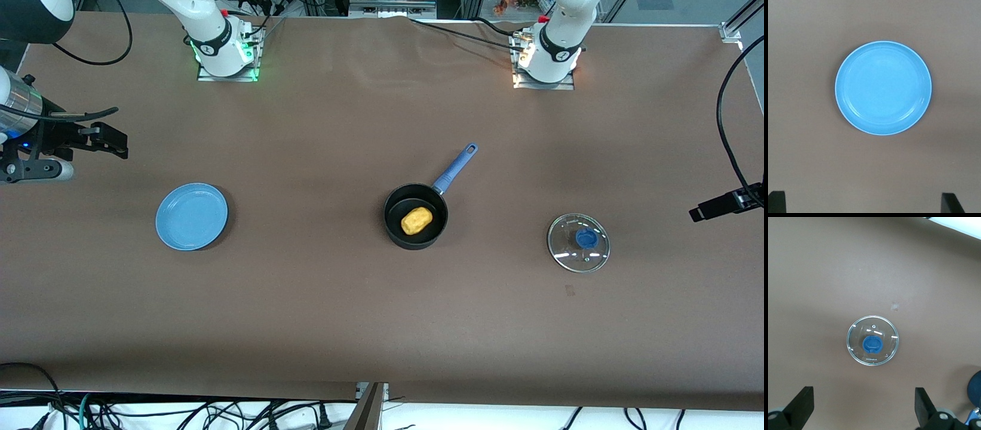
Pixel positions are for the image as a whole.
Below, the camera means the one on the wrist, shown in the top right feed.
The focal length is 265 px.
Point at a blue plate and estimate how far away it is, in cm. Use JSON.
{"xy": [883, 87], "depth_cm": 55.5}
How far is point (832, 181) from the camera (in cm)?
61.4
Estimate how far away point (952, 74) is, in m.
0.561
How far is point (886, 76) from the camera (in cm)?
55.0
